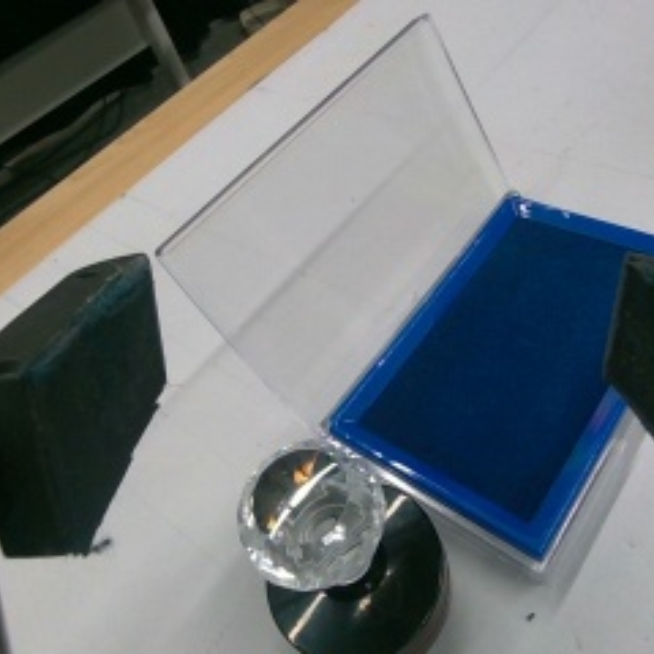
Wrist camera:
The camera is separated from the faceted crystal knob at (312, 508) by 13.3cm.
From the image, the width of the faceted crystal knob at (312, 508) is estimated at 3.3cm.
